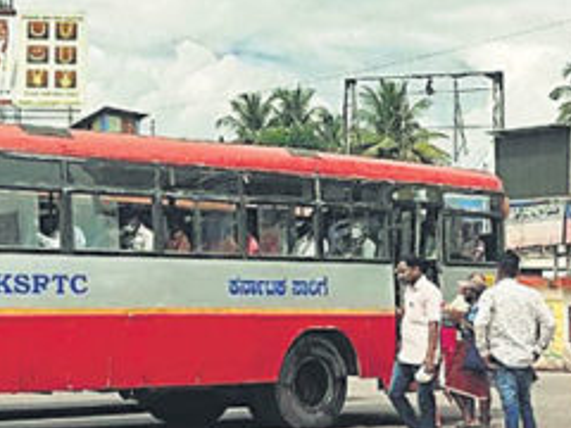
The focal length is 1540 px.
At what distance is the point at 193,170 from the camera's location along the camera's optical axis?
51.6 feet

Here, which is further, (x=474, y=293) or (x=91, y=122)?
(x=91, y=122)

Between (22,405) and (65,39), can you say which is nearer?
(22,405)

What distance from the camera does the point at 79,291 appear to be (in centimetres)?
1467

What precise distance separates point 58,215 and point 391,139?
184 feet

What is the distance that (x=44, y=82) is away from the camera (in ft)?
183

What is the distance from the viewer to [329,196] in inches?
672

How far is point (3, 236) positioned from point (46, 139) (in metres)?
1.09

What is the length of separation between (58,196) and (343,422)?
5.47m

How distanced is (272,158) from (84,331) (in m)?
3.14

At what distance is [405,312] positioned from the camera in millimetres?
13323

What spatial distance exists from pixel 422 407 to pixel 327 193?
14.3 feet

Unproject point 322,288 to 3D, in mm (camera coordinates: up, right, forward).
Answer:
(-824, 405, 16914)

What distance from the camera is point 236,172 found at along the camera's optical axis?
16120mm

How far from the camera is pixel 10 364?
1410 centimetres

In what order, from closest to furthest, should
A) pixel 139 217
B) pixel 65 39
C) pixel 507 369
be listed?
pixel 507 369 < pixel 139 217 < pixel 65 39

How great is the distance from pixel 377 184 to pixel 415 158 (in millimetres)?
52674

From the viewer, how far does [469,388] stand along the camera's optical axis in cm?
1639

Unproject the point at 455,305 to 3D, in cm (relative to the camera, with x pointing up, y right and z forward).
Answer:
(-91, 168, 1525)

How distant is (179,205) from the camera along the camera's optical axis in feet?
51.1

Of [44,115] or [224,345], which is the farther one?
[44,115]

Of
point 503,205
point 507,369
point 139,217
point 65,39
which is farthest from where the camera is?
point 65,39

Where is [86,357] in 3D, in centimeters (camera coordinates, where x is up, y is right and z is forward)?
(-138, -190, 1470)
